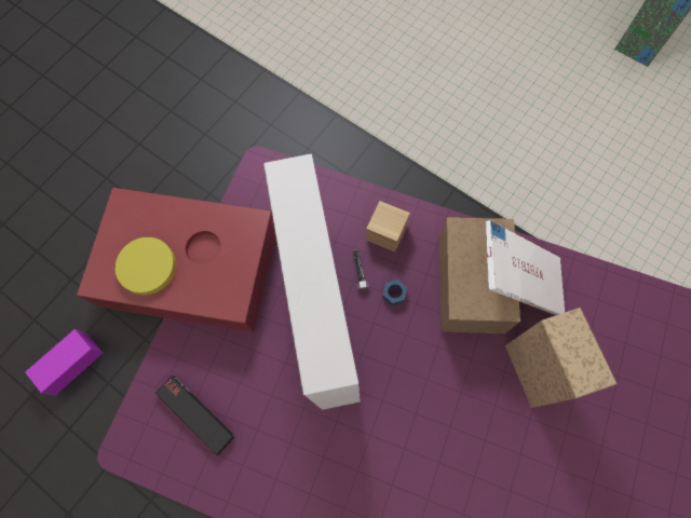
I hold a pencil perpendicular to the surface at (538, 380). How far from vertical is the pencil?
Roughly 90 deg.

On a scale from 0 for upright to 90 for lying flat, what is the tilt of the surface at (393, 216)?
Roughly 90 deg.

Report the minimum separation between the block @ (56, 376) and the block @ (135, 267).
Roughly 2.6 centimetres.

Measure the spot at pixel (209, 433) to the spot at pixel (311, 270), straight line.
Roughly 19.5 centimetres.

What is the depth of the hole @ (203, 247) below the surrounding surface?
Roughly 0.7 centimetres.

